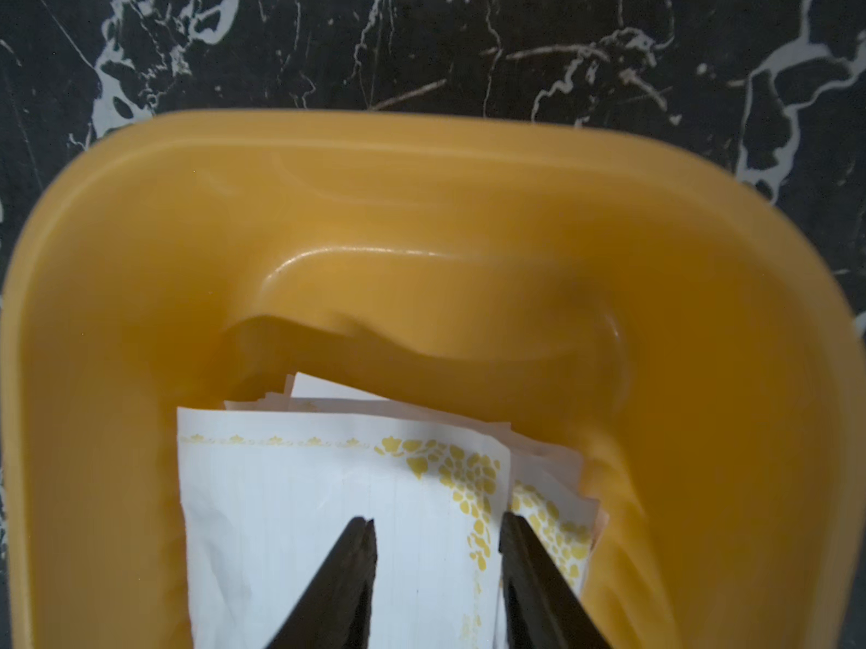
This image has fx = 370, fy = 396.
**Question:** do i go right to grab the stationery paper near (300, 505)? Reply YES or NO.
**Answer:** NO

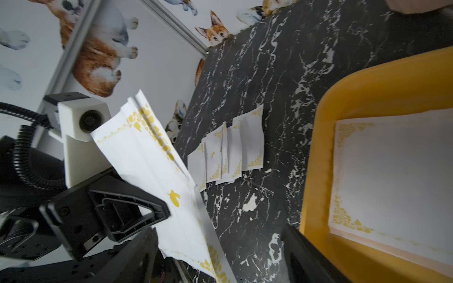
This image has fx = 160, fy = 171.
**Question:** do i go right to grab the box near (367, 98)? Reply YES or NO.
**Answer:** YES

